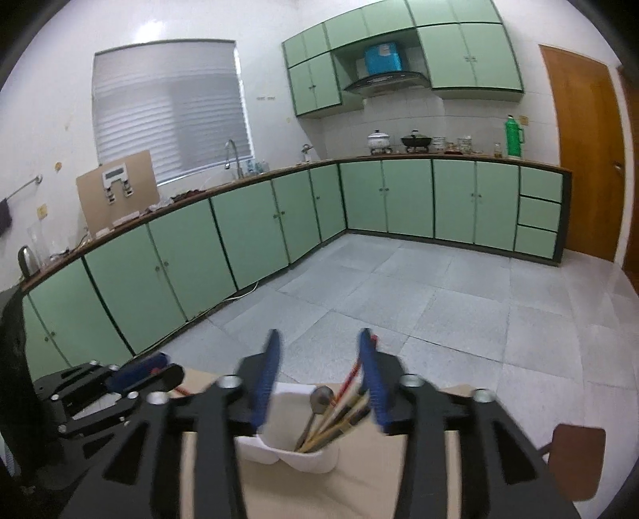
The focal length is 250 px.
The spot at (157,162) or the spot at (362,232), farther from camera?
The more distant is the spot at (362,232).
distance from camera to the spot at (440,302)? Answer in meters.
About 1.28 m from the camera.
If I'm looking through this camera, how far away is the spot at (458,173)? Answer in meters.
The depth is 1.57 m.
Looking at this photo, what's the depth of the spot at (487,183)? Answer in meters.
I'd say 1.44 m.
how far is it the spot at (362,232) to the spot at (389,289)
Answer in meters.
Around 1.11 m, point to point.
how far is the spot at (487,183) from the spot at (458,173) in real life
Answer in meters.
0.25 m
Give me the depth of the spot at (389,289). Answer in meters.
I'd estimate 1.50 m.
